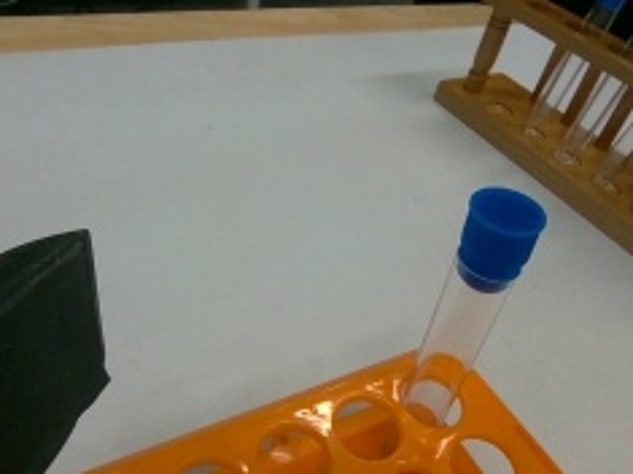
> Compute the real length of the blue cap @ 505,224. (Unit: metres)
Somewhere around 0.022 m.
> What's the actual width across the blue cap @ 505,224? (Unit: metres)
Something like 0.015 m.
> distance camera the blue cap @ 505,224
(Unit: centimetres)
Looks like 12.3 cm.
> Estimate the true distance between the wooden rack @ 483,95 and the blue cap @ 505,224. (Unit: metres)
About 0.310 m apart.
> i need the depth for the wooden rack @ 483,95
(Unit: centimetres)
Around 41.0 cm.
